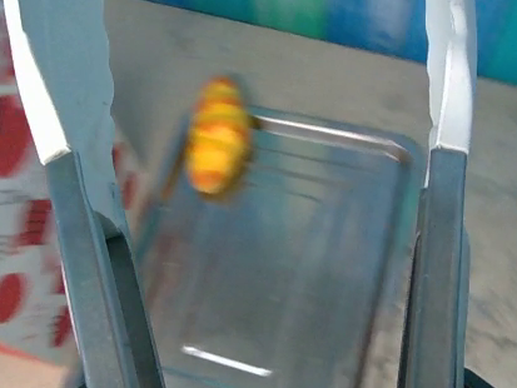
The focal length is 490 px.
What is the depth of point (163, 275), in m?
0.470
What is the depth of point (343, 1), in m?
0.547
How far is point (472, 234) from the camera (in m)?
0.460
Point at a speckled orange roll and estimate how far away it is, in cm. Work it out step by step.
Location: (218, 148)
Endpoints: (210, 194), (229, 79)
Size in pixels = sqrt((229 - 210)^2 + (194 - 79)^2) = 117 px
Actual size: about 12.5 cm
Depth = focal length * actual size / size in pixels = 490 * 12.5 / 117 = 52.4 cm
